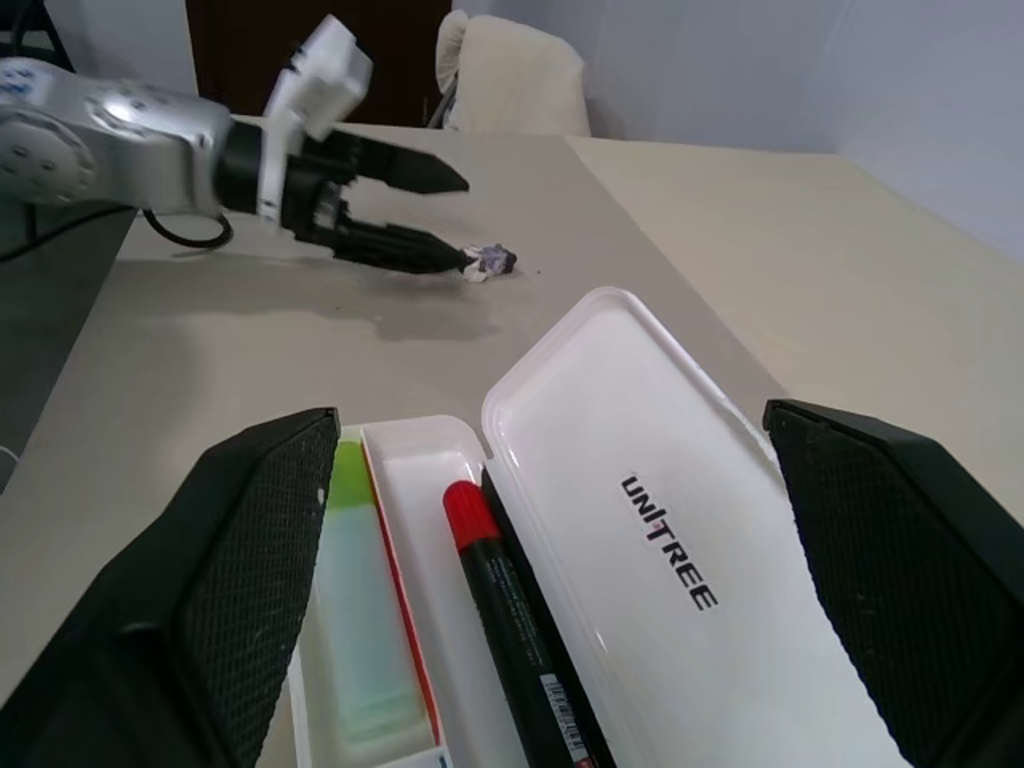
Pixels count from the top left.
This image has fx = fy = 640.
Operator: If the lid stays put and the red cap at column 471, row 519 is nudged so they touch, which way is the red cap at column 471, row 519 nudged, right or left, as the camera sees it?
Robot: right
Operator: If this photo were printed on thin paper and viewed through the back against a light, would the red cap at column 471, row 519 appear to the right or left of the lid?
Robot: right
